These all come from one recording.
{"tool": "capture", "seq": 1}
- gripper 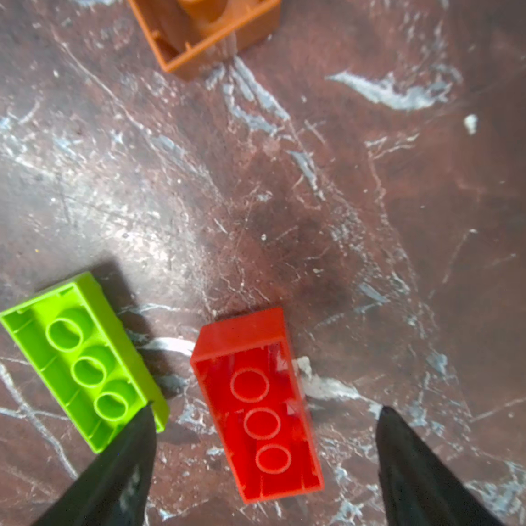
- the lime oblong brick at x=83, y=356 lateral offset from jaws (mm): left by 67
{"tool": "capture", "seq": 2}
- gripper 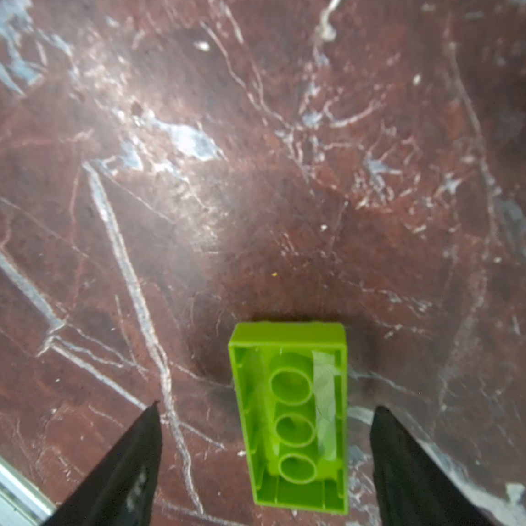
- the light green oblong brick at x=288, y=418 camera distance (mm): 99
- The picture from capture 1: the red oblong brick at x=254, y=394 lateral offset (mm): left by 4
